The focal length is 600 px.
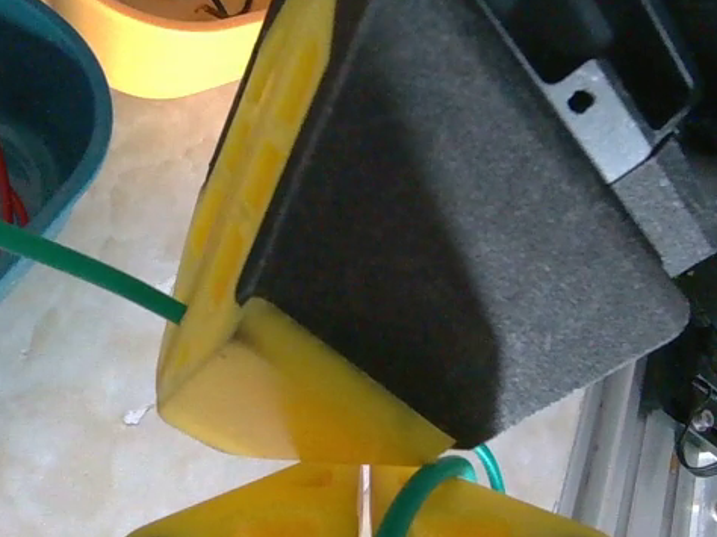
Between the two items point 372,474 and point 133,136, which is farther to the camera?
point 133,136

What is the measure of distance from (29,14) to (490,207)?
7.89 inches

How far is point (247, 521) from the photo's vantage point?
0.07 m

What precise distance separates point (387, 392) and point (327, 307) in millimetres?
13

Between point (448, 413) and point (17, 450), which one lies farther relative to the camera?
point (17, 450)

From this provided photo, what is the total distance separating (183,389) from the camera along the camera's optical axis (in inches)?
2.92

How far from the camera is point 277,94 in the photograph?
69mm

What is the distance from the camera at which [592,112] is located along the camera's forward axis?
6.4 centimetres

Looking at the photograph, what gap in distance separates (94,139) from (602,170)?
0.560ft

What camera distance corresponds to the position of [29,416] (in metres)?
0.21

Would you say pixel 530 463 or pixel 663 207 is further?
pixel 530 463

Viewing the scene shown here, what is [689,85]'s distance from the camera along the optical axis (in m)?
0.06

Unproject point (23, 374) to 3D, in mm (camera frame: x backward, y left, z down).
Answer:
(-216, 122, 38)

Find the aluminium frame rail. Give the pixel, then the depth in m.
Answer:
[614,471], 0.317 m

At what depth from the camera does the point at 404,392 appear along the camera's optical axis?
0.222 feet

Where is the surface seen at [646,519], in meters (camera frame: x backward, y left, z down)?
(-0.315, -0.154, 0.134)

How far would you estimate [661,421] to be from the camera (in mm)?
345
